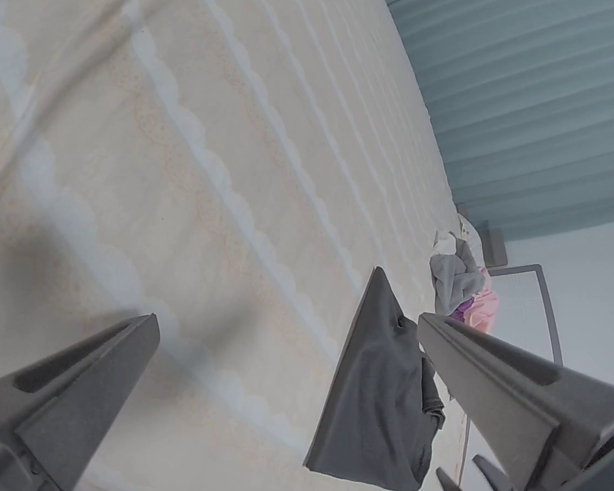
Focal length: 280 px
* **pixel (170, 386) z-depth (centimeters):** 12
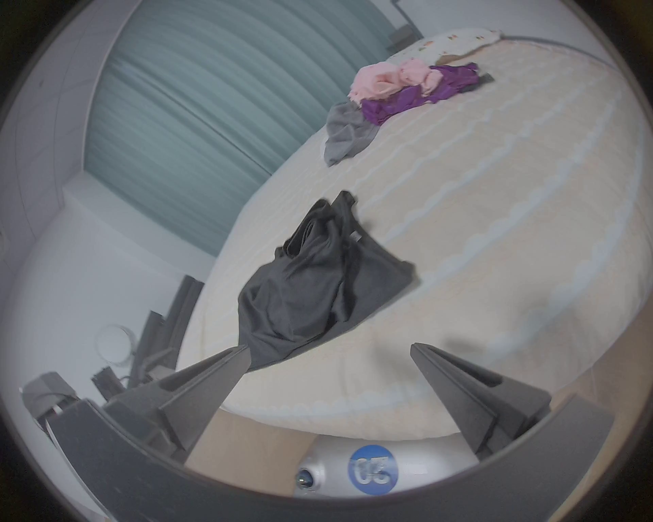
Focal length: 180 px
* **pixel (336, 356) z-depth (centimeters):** 17
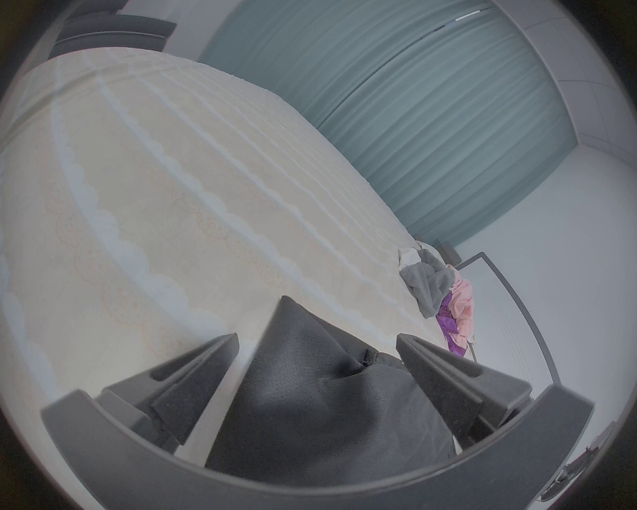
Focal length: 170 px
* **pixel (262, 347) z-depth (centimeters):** 9
